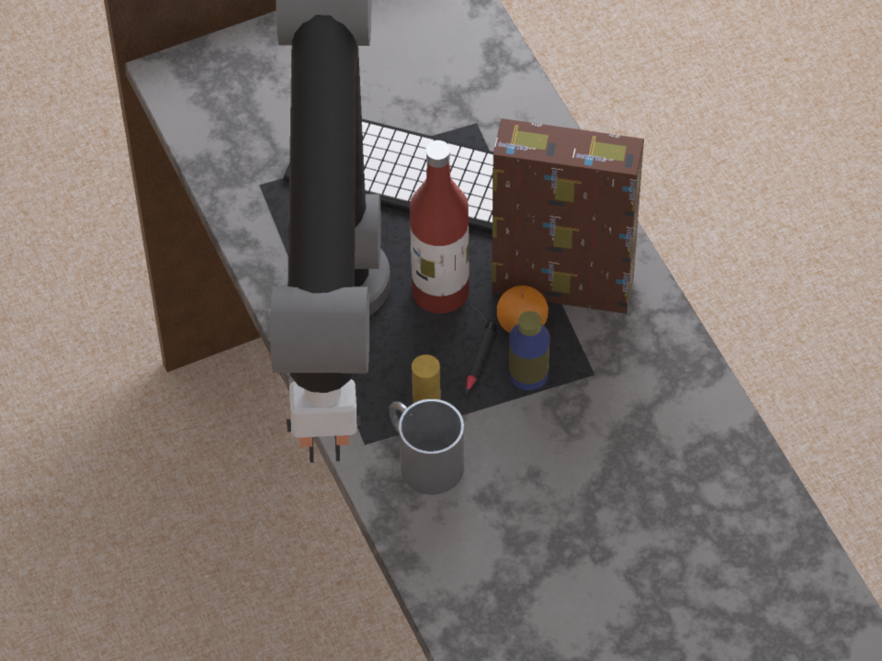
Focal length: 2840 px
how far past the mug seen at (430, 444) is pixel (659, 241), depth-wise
Roughly 116cm

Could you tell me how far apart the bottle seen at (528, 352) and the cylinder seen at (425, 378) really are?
Roughly 14cm

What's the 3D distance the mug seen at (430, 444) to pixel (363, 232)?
Roughly 29cm

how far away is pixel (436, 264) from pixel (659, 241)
Roughly 119cm

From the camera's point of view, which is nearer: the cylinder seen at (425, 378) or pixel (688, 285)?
The cylinder seen at (425, 378)

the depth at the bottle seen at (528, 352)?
Roughly 364cm

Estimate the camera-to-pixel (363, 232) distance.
Roughly 366cm

